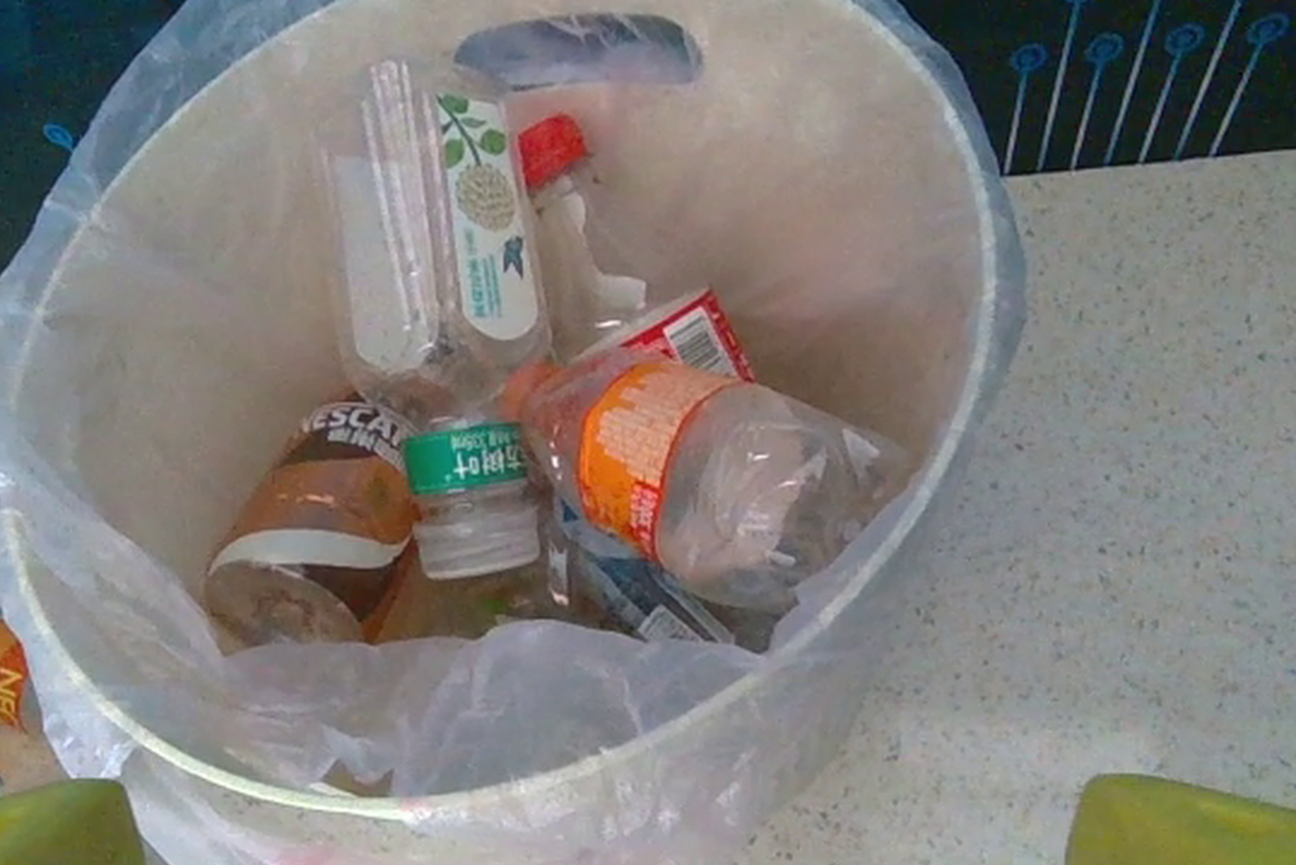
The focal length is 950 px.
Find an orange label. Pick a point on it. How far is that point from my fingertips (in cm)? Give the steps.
Where the fingertips would meet: pixel (600, 825), depth ≈ 9.3 cm
Orange label: pixel (649, 403), depth ≈ 26.6 cm
Forward = object depth - fingertip depth = 26.6 - 9.3 = 17.3 cm
Right of the fingertips ≈ 1.6 cm
Down from the fingertips ≈ -5.5 cm
Total distance = sqrt(forward^2 + right^2 + down^2) = sqrt(17.3^2 + 1.6^2 + (-5.5)^2) = 18.2 cm
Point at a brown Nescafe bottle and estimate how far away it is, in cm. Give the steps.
Position in the image: (307, 567)
Opposite edges: (252, 499), (403, 572)
Apparent size = sqrt((403 - 252)^2 + (572 - 499)^2) = 168 px
Physical size ≈ 5.3 cm
Distance from the camera = focal length * physical size / apparent size = 950 * 5.3 / 168 = 30.0 cm
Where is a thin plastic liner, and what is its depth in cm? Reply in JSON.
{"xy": [805, 150], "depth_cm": 29.2}
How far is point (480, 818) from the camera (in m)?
0.177
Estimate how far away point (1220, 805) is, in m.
0.082
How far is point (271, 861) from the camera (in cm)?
20.5
